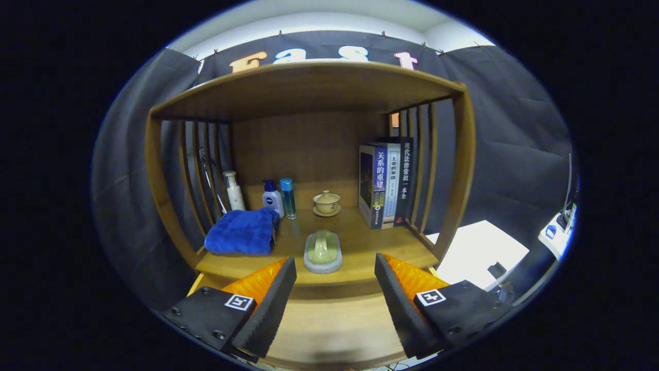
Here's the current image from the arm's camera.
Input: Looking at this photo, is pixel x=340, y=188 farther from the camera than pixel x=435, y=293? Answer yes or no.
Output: Yes.
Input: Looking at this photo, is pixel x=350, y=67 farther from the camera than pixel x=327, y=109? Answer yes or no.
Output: No.
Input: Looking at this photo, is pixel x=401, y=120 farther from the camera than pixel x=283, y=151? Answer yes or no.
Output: No.
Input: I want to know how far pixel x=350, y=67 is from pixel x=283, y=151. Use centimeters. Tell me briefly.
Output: ~40.8cm
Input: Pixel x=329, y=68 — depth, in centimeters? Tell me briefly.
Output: Roughly 17.2cm.
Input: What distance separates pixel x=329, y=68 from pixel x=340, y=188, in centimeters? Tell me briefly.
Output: Estimated: 45.7cm.
